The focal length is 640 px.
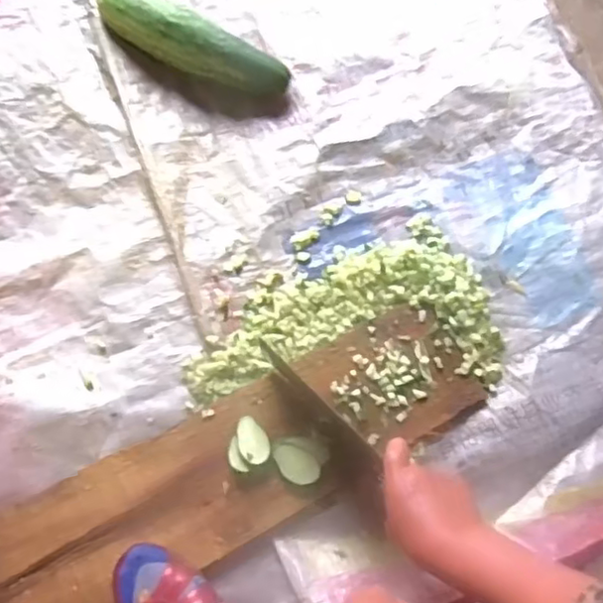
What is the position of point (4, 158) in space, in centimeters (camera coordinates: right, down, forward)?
(-35.7, -17.0, 81.5)

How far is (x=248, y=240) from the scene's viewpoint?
2.543ft

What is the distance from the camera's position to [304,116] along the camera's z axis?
819 mm

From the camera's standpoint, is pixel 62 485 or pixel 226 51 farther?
pixel 226 51

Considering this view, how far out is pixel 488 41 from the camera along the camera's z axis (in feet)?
2.785

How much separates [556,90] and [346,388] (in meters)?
0.482

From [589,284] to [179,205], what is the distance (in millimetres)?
494

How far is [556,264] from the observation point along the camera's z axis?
2.434ft

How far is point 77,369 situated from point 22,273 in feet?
0.464

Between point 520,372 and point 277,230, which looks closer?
point 520,372

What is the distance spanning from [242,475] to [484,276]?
14.17 inches

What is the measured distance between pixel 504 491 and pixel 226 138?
53.8cm

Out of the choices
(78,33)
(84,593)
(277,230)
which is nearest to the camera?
(84,593)

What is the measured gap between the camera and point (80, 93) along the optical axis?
836mm

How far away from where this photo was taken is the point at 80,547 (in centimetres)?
65.3

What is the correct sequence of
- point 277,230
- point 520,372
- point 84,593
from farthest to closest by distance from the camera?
point 277,230, point 520,372, point 84,593

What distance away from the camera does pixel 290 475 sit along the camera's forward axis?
0.658m

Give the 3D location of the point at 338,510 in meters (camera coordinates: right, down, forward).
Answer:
(0.040, 0.224, 0.663)

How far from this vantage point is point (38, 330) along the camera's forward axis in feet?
2.467

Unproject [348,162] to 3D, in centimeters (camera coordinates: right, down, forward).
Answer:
(6.0, -16.9, 79.3)

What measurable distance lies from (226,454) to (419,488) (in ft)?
0.728

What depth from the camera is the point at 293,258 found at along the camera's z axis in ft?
2.513
